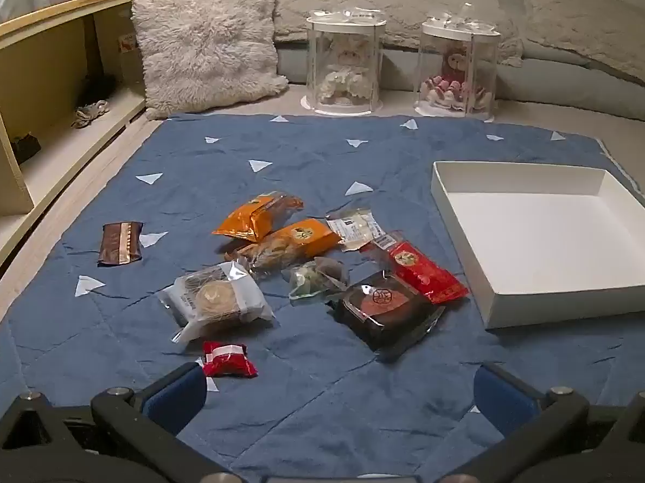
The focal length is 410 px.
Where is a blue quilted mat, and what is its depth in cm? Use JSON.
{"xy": [342, 397], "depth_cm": 32.7}
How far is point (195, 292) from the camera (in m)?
0.369
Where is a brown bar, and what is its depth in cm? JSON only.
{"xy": [120, 244], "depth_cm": 44.2}
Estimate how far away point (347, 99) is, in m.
0.876
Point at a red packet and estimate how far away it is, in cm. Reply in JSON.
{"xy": [428, 278], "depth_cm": 41.1}
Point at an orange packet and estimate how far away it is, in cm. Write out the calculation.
Pixel: (257, 217)
Opposite edges: (245, 202), (270, 233)
Span in the image = √((270 - 245)² + (233 - 202)²) = 40 px
Actual span ≈ 4.9 cm
Depth = focal length × actual span / span in the image = 410 × 4.9 / 40 = 50.2 cm
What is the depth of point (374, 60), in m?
0.834
